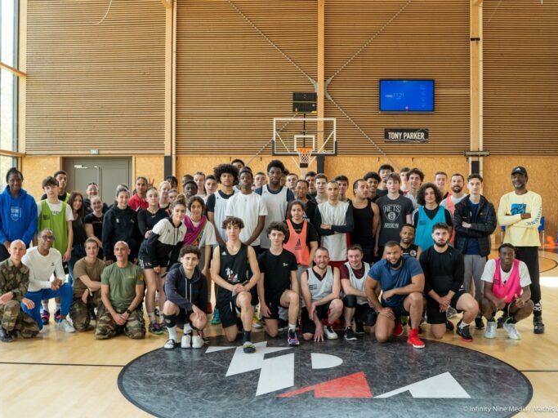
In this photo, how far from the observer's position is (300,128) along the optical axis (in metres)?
15.3

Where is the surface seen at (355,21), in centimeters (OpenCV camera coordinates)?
(255, -623, 1538)

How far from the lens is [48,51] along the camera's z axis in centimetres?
1532

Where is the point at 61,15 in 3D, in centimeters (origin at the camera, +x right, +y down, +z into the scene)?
(-731, -649, 1535)

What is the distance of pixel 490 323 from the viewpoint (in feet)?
17.1

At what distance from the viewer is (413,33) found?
1533cm

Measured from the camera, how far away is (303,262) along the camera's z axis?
17.5 ft

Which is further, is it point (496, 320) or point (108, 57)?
point (108, 57)

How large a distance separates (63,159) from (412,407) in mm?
15025

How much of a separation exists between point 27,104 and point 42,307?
1170 cm

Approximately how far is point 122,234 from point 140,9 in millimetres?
12141

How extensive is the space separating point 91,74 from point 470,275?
45.8ft

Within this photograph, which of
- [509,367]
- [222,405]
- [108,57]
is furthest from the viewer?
[108,57]

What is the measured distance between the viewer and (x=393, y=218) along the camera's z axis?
18.6ft

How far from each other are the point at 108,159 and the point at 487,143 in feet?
41.7

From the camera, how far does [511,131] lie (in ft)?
50.8

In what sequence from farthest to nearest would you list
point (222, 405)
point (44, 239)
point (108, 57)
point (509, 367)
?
point (108, 57), point (44, 239), point (509, 367), point (222, 405)

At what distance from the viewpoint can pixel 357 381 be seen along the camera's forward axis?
3789mm

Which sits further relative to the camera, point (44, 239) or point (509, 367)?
point (44, 239)

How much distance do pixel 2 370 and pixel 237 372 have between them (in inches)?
81.7

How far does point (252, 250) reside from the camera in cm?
497

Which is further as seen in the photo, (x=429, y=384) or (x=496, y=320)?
(x=496, y=320)

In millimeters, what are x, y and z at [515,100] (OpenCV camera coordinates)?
(7835, -3581, 15445)
